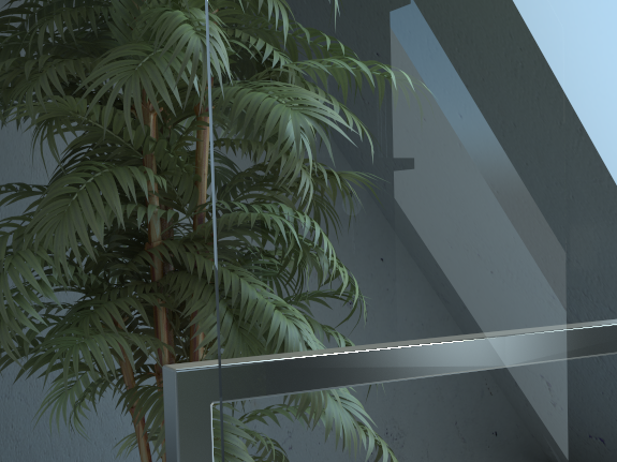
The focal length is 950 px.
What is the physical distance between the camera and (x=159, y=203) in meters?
1.82

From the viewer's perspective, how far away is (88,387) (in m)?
1.94

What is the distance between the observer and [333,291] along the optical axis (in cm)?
66

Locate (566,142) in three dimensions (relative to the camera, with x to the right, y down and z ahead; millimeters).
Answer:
(205, -70, 761)

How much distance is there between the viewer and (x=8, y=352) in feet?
4.79

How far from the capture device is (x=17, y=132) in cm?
273

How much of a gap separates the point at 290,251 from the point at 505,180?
0.19m

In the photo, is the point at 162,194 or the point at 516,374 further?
the point at 162,194

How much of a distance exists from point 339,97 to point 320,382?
0.65ft

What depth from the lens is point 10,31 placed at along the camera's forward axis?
176 centimetres

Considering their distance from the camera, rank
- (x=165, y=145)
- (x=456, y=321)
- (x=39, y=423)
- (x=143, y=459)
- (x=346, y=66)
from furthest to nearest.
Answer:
1. (x=39, y=423)
2. (x=143, y=459)
3. (x=165, y=145)
4. (x=456, y=321)
5. (x=346, y=66)

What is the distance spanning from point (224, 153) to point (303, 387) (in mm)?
169

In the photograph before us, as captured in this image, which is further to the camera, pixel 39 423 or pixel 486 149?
pixel 39 423

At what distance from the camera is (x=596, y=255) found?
0.78 meters

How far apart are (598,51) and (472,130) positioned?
14 centimetres

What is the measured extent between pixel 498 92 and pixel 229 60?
221mm

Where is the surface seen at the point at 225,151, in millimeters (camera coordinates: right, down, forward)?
(-54, -52, 627)

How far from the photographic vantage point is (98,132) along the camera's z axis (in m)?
1.71

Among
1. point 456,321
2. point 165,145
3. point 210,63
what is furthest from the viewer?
point 165,145

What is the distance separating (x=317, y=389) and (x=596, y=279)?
267mm

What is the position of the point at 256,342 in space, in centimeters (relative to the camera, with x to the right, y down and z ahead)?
(-3, 8, 64)

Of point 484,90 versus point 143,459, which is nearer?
point 484,90

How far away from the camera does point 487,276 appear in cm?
73
